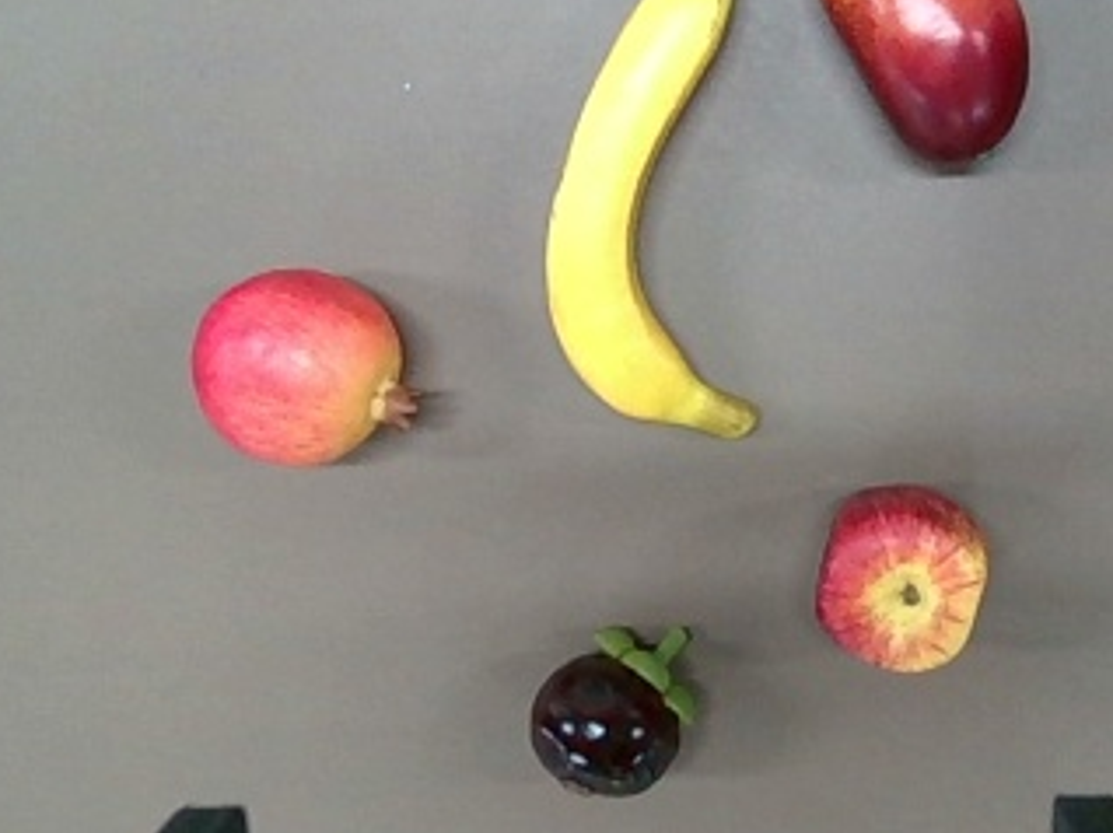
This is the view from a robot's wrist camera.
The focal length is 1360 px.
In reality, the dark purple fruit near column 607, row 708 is 0.063 meters wide.
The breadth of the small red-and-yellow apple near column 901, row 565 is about 0.060 meters.
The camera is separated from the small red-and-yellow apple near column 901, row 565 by 0.506 meters.
